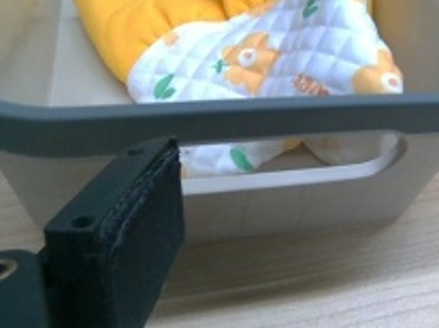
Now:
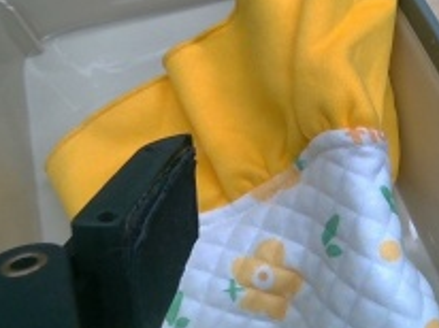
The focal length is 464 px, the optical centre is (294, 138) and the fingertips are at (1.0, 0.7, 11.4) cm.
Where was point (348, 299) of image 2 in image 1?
[319, 34]
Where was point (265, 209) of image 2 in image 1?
[256, 19]
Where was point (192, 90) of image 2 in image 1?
out of view
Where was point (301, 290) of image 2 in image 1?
[278, 61]
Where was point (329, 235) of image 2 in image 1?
[309, 5]
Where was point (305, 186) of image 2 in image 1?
out of view
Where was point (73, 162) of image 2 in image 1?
out of view
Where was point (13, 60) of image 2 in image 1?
out of view
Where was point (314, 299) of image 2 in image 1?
[289, 55]
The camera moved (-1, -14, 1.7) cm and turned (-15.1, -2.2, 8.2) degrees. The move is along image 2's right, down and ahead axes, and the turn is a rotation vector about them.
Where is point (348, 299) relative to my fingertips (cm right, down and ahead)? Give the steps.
Same point in image 1: (319, 34)
Lens distortion: small
With the camera's turn undone = (319, 34) rotated by (15.1, 2.2, -8.2) degrees = (314, -110)
Disparity in y = -110 - 299 = -409 px
Pixels from centre = -110 - 138 = -248 px
Depth = (focal length × move down - pixels from centre × move ahead) / disparity = (464 × (-14) - (-248) × 1.7) / (-409) = (-6496 - (-421.6)) / (-409) = -6074.4 / (-409) = 14.9 cm
Right of the camera = (x - centre x) × depth / focal length = (348 - 294) × 14.9 / 464 = 1.7 cm
Down from the camera = (y - centre y) × depth / focal length = (299 - 138) × 14.9 / 464 = 5.2 cm
Offset = (right, down, depth) - fingertips = (1.7, 5.2, 14.9) - (1.0, 0.7, 11.4) = (0.7, 4.5, 3.5) cm
Would the fingertips close on that exact spot? no
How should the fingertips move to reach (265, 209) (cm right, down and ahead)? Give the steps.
Same point in image 1: (256, 19)
Lens distortion: small
With the camera's turn undone = (256, 19) rotated by (15.1, 2.2, -8.2) degrees = (243, -117)
Disparity in y = -117 - 209 = -326 px
Pixels from centre = -117 - 138 = -255 px
Depth = (focal length × move down - pixels from centre × move ahead) / disparity = (464 × (-14) - (-255) × 1.7) / (-326) = (-6496 - (-433.5)) / (-326) = -6062.5 / (-326) = 18.6 cm
Right of the camera = (x - centre x) × depth / focal length = (265 - 294) × 18.6 / 464 = -1.2 cm
Down from the camera = (y - centre y) × depth / focal length = (209 - 138) × 18.6 / 464 = 2.8 cm
Offset = (right, down, depth) - fingertips = (-1.2, 2.8, 18.6) - (1.0, 0.7, 11.4) = (-2.2, 2.1, 7.2) cm
Would the fingertips close on that exact spot? no
